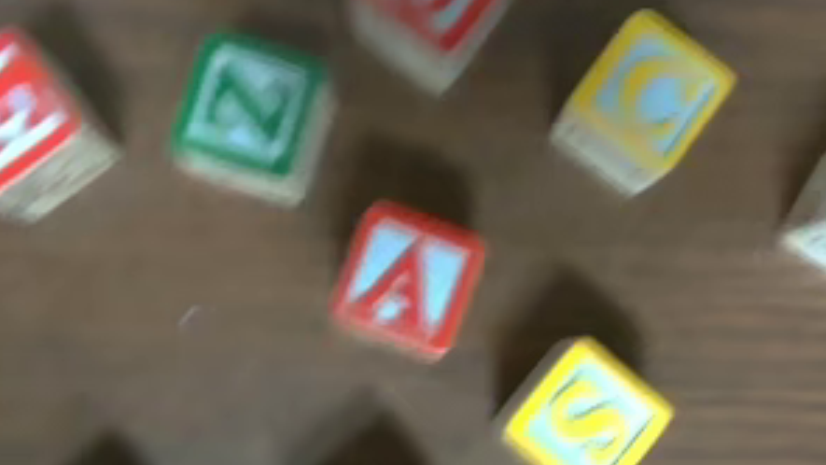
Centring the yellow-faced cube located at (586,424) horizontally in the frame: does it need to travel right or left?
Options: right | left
left
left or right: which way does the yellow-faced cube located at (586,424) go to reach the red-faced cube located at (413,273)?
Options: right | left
left
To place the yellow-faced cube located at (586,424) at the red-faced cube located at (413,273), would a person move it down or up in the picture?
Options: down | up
up
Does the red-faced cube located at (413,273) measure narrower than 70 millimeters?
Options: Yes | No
Yes
